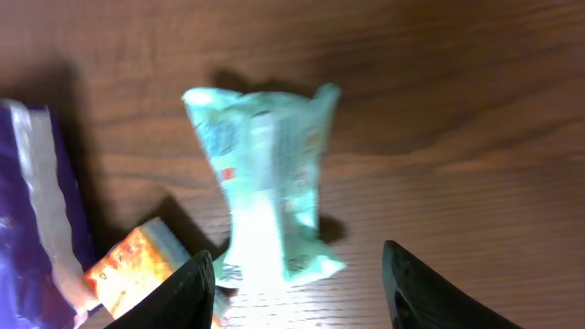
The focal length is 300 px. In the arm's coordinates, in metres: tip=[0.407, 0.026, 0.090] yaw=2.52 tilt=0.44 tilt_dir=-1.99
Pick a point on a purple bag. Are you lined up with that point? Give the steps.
Purple bag: pixel (47, 256)
Going straight down, the gripper lands at: (301, 227)
Error right in the image ~ -0.140 m
Error up in the image ~ -0.018 m
Image right, in the arm's axes = (cos(yaw), sin(yaw)) = (cos(2.52), sin(2.52)) = (-0.813, 0.582)
Image up, in the arm's axes = (-sin(yaw), cos(yaw)) = (-0.582, -0.813)
Move = error right * image right + error up * image up = -0.140 * (-0.813, 0.582) + (-0.018) * (-0.582, -0.813) = (0.124, -0.067) m
Target = tip + move = (0.407, 0.026) + (0.124, -0.067) = (0.531, -0.041) m
Length of the move = sqrt(0.124**2 + (-0.067)**2) = 0.141 m
Lined up (within 0.02 m)? 0.141 >= 0.02, so no
